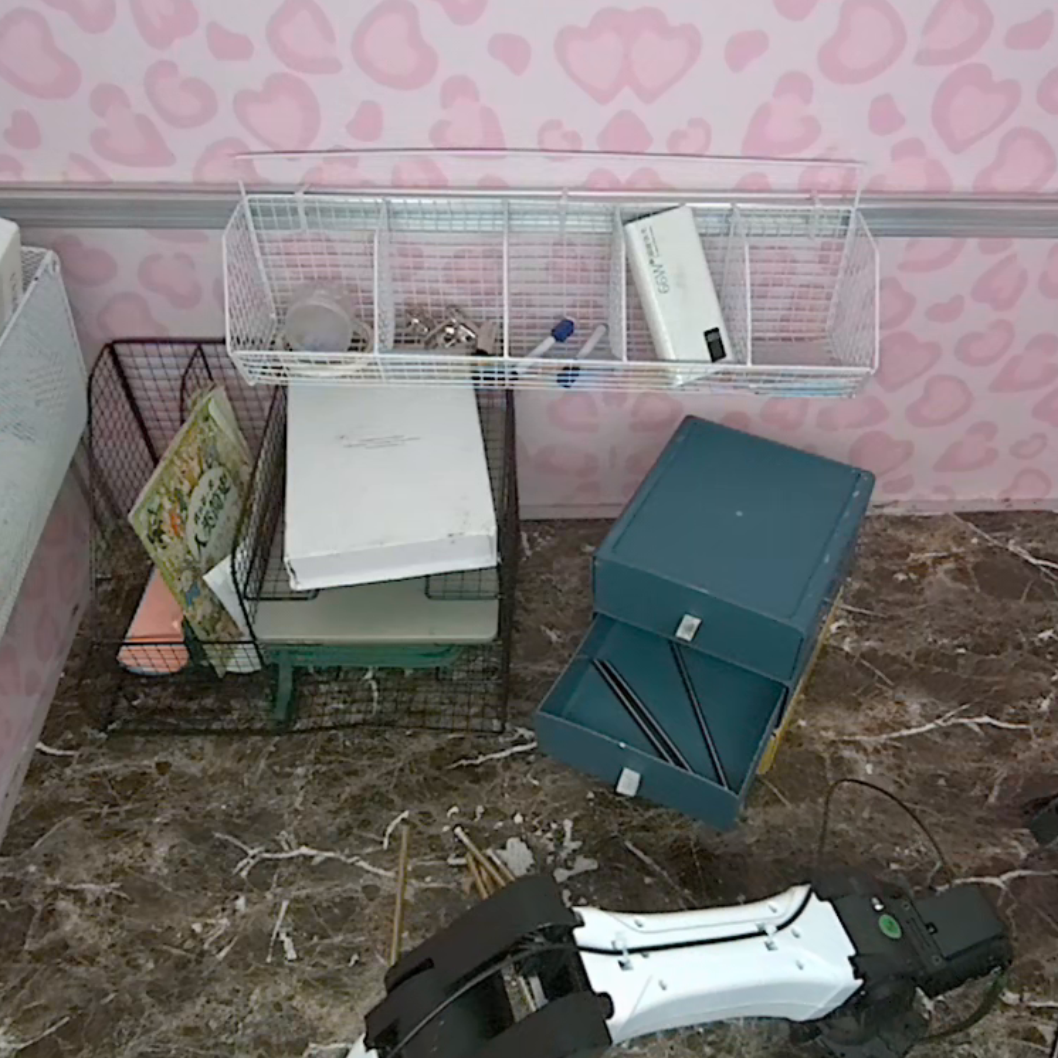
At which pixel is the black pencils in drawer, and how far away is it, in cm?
(646, 722), 95.2 cm
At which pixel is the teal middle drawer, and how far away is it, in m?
(691, 726), 0.947 m
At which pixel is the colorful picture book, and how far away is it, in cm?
(195, 515), 101.3 cm
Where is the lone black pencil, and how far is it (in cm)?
(1057, 1047), 84.7 cm
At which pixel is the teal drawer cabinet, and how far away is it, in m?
(731, 539), 0.902 m
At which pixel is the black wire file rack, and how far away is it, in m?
(265, 555), 0.940 m
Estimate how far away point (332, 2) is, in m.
0.860
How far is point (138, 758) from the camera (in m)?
1.032
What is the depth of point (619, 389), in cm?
115.5
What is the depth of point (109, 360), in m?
1.059
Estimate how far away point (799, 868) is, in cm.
95.9
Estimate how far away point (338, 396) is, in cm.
100.0
